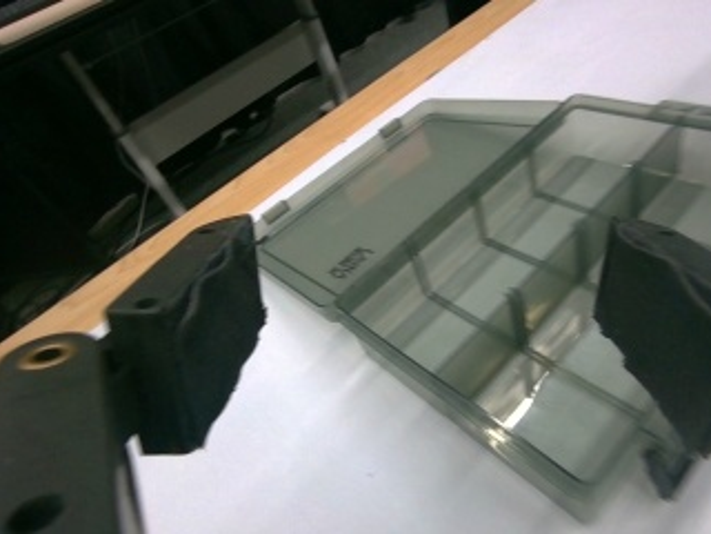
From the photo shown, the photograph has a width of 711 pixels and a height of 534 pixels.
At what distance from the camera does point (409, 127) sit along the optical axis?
0.396 meters

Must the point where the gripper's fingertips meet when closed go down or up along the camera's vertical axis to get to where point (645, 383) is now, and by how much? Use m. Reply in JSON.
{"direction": "down", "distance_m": 0.021}

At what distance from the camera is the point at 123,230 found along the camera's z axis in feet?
6.007

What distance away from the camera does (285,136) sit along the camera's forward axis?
6.567ft

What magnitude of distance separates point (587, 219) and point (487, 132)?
168 mm

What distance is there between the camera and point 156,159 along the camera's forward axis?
63.91 inches

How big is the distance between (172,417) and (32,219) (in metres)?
1.548

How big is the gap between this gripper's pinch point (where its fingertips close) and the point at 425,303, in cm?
14.9

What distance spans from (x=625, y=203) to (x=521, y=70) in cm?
22.7

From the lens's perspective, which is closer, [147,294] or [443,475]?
[147,294]

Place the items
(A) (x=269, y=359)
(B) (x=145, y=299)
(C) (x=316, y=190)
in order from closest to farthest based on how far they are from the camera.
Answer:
(B) (x=145, y=299)
(A) (x=269, y=359)
(C) (x=316, y=190)

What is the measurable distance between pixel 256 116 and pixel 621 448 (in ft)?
7.162

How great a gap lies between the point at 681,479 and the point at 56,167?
194.6 centimetres

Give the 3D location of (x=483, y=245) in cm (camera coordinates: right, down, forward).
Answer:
(7.4, -1.2, 27.3)

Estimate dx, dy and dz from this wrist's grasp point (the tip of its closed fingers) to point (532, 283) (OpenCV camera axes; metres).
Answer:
(0.056, 0.005, 0.091)

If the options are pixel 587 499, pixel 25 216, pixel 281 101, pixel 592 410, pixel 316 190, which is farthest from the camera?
pixel 281 101

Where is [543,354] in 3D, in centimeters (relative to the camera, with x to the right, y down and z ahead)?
(8.6, 4.0, 21.2)

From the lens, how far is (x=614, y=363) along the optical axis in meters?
0.198

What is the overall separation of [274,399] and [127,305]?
18.5 centimetres

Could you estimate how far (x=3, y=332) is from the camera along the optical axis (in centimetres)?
149.7

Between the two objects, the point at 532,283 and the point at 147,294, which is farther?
the point at 532,283

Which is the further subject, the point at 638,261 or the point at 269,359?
the point at 269,359

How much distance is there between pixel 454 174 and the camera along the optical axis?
1.087 feet

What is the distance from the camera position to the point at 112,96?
1.538 m

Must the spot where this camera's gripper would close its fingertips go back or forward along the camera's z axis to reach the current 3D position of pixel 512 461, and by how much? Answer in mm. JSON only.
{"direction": "forward", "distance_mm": 69}

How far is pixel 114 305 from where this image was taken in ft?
0.245

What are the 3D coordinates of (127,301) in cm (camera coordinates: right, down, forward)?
(-3.4, 0.5, 7.5)
